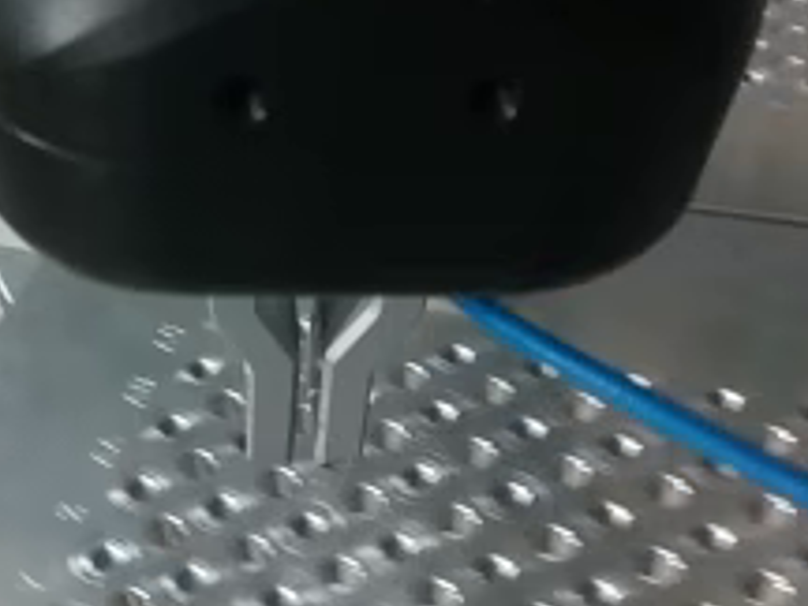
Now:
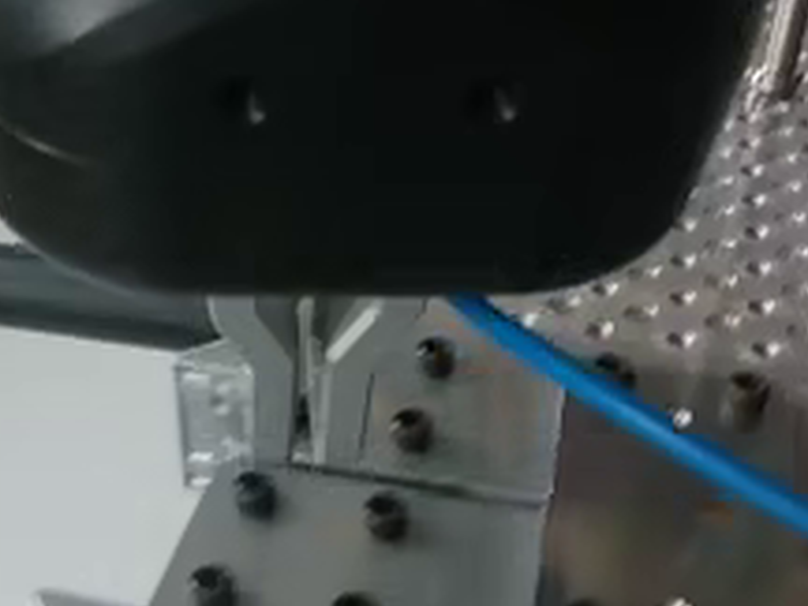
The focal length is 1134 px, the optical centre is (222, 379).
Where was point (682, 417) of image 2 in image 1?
hidden
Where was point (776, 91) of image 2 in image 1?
out of view
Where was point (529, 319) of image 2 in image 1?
hidden
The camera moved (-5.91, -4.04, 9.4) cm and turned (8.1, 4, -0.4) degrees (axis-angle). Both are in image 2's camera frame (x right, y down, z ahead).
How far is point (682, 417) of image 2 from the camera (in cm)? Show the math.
Same point in image 1: hidden, so can't triangulate
Depth by eye ≈ 26.2 cm
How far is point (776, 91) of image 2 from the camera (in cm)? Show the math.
Same point in image 1: out of view, so can't triangulate
Depth by eye ≈ 41.0 cm
